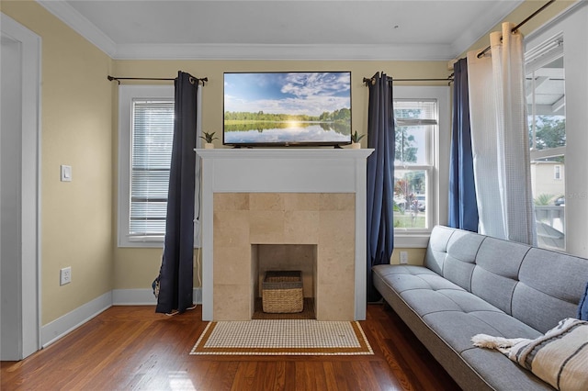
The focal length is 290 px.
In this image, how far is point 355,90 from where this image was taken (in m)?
2.84

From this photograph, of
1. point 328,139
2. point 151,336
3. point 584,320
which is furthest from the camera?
point 328,139

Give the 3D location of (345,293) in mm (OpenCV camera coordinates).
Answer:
(442, 832, 2443)

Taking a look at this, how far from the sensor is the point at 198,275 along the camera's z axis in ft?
9.34

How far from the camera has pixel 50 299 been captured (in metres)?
2.12

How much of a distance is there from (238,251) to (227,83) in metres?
1.56

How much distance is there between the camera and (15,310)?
6.28 ft

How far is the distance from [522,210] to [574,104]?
68 centimetres

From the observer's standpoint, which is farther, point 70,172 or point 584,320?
point 70,172

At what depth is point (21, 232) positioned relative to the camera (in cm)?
191

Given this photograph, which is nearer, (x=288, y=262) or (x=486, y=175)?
(x=486, y=175)

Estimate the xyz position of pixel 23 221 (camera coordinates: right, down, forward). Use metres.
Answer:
(-1.81, 0.17, 1.92)

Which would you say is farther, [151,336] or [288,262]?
[288,262]

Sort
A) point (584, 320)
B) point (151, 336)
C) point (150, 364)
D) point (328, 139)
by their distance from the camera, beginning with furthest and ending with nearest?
point (328, 139)
point (151, 336)
point (150, 364)
point (584, 320)

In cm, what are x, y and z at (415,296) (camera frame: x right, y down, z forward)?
(82, 68, 194)

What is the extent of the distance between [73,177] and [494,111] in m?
3.31

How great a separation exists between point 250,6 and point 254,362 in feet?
8.43

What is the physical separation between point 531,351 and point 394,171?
1.96m

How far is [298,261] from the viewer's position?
2846 mm

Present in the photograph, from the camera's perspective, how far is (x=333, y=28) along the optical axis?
8.25 ft

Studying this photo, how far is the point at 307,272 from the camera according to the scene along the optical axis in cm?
286

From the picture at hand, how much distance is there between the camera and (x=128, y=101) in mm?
2838

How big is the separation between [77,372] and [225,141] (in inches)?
78.3
